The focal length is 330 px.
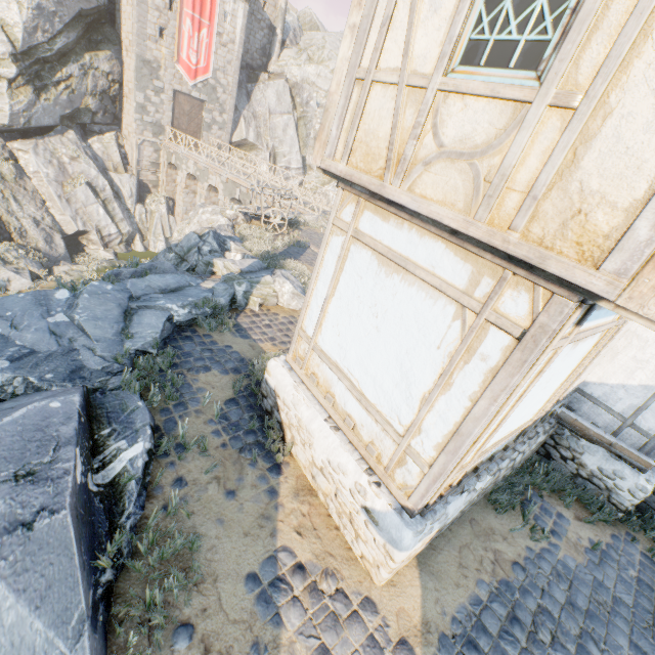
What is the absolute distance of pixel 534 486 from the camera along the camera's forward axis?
6.28m

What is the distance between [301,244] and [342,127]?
430 inches

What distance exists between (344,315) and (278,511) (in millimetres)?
2770

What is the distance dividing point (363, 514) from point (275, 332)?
4948 millimetres

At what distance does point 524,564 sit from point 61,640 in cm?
556

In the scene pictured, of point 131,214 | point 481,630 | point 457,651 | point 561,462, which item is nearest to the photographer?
point 457,651

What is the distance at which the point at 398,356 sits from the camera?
3.77 metres

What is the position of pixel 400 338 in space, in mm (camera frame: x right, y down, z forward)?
(833, 122, 3727)

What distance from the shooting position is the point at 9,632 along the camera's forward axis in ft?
7.27

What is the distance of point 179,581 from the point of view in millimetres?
3424

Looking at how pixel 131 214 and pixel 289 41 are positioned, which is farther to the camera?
pixel 289 41

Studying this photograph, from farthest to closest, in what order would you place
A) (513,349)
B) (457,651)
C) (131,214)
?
1. (131,214)
2. (457,651)
3. (513,349)

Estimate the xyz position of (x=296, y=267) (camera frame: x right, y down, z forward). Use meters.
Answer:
(-1.11, -2.12, 11.60)

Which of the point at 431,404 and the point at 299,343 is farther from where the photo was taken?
the point at 299,343

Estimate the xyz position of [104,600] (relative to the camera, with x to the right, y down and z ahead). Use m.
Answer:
(-2.08, 2.55, 3.07)

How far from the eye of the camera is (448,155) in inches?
114

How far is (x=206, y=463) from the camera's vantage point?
466cm

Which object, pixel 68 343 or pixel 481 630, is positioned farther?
pixel 68 343

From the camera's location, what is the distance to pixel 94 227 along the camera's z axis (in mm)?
24875

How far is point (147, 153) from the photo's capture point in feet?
91.6

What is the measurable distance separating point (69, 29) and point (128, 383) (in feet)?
96.9

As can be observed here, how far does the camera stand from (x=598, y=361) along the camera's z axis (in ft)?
20.0

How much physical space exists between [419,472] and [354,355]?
157 cm
